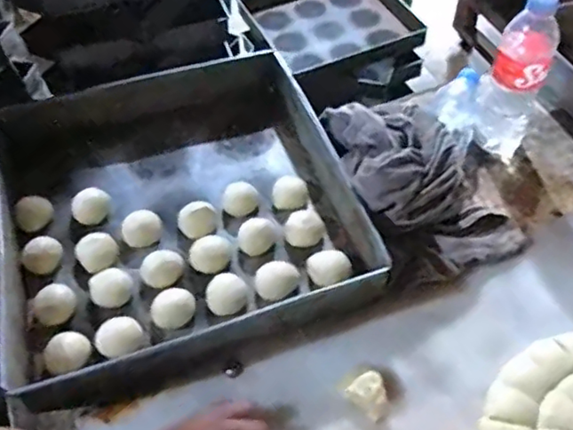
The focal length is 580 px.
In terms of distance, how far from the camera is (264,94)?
903 millimetres

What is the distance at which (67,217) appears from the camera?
2.462ft

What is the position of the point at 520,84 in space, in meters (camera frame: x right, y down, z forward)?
(0.288, -0.161, 0.723)

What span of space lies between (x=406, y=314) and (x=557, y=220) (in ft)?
0.834

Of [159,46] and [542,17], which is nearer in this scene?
[542,17]

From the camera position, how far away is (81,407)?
2.021 feet

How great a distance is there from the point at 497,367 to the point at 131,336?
1.327 ft

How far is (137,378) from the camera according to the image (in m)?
0.640

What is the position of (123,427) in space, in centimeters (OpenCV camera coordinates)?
(-16.4, 21.5, 58.8)

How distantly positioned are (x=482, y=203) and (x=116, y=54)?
3.360 feet

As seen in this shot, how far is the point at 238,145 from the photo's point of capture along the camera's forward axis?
85.3 cm

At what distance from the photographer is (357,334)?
2.148ft

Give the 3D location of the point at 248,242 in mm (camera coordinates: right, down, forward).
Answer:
(-47, 33, 717)

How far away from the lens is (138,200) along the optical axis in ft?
2.623

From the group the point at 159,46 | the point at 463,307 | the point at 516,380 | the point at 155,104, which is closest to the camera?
the point at 516,380

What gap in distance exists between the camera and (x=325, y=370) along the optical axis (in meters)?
0.631

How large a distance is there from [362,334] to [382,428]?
0.103 metres

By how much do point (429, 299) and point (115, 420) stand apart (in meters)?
0.369

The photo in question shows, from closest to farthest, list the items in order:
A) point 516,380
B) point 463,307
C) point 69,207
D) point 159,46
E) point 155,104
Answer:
point 516,380, point 463,307, point 69,207, point 155,104, point 159,46

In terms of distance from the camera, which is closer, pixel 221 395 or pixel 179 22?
pixel 221 395

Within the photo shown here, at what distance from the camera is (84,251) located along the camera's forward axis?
0.713m

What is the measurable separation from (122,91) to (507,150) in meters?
0.554

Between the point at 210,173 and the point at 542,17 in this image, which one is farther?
the point at 210,173
